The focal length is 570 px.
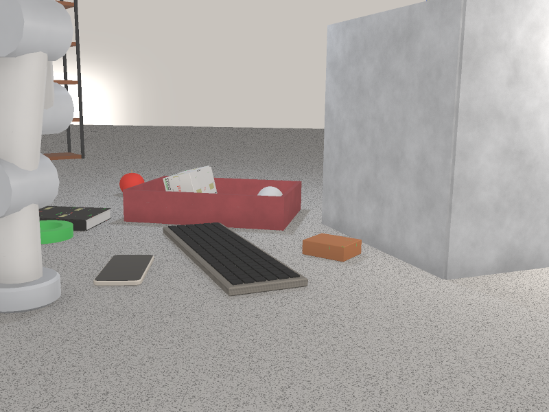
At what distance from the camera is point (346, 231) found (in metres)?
1.242

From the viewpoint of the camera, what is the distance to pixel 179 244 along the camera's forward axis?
110.5 centimetres

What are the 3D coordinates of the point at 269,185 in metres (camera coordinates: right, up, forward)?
(-0.014, 0.054, 1.522)

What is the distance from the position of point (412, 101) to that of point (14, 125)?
24.88 inches

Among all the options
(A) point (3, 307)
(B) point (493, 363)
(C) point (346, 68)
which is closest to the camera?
(B) point (493, 363)

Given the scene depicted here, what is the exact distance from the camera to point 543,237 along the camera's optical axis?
3.290 feet

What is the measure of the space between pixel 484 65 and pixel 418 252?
32.7 cm

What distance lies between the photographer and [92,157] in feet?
8.972

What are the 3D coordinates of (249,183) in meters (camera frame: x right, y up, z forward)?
(-0.067, 0.059, 1.531)

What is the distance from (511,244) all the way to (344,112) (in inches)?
17.35

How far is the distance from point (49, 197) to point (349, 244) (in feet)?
1.705

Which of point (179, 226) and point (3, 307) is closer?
point (3, 307)

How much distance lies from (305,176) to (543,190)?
1.249 meters

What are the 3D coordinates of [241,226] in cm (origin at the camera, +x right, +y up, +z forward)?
(-7.3, -4.6, 129.2)

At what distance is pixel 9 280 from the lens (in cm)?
78.2

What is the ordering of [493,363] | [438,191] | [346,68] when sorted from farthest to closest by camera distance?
[346,68], [438,191], [493,363]

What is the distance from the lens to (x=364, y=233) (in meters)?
1.169

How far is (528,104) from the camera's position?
0.938 m

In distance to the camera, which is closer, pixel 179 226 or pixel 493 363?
pixel 493 363

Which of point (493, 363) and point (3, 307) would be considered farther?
point (3, 307)

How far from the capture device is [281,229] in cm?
127.6

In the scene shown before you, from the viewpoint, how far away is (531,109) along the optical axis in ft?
3.092

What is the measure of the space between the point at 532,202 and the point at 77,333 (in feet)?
2.470
